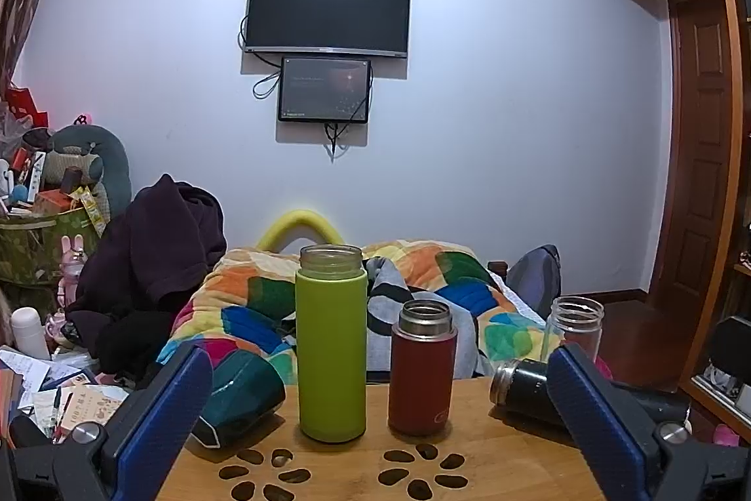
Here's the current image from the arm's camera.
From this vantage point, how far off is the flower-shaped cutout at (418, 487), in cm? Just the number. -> 27.9
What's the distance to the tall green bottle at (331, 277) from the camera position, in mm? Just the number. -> 316
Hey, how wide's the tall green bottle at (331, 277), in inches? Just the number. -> 2.3
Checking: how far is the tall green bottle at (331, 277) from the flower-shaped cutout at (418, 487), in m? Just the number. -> 0.188
